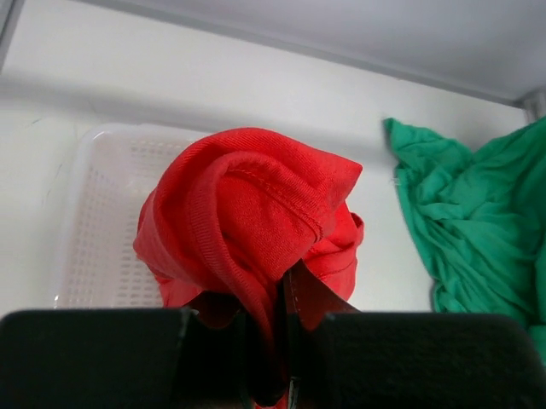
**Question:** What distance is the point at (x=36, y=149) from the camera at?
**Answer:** The distance from the camera to the point at (x=36, y=149) is 44.7 centimetres.

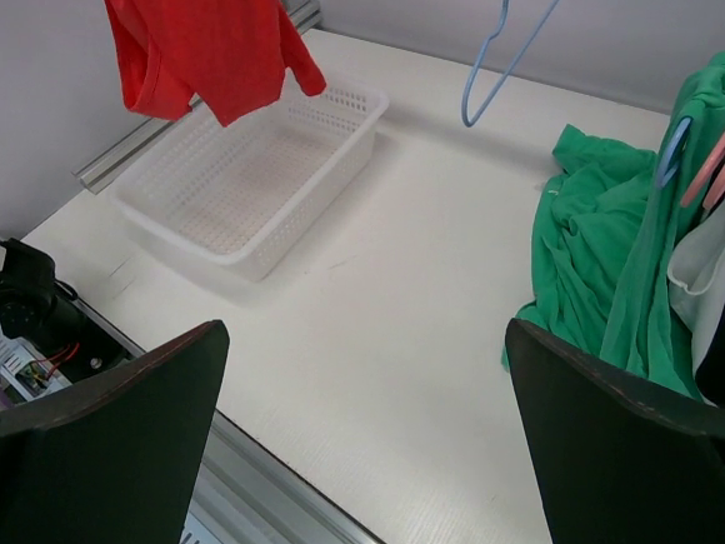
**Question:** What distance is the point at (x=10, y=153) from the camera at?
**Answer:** The distance from the camera to the point at (x=10, y=153) is 77.5 centimetres.

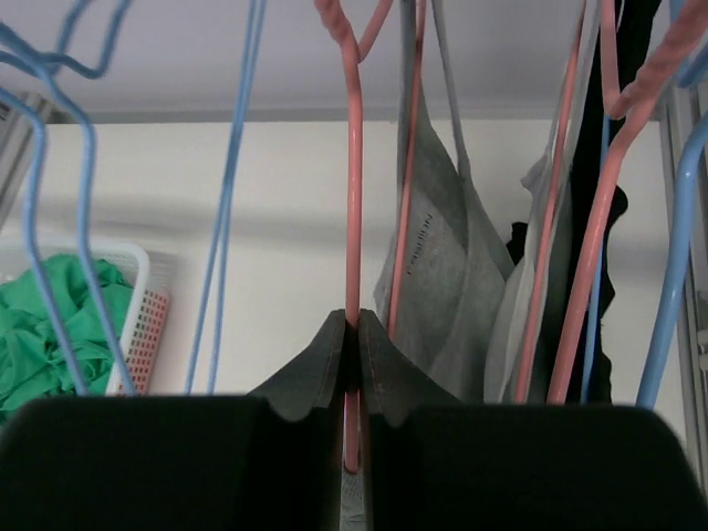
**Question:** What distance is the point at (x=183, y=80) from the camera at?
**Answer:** The distance from the camera to the point at (x=183, y=80) is 64.3 centimetres.

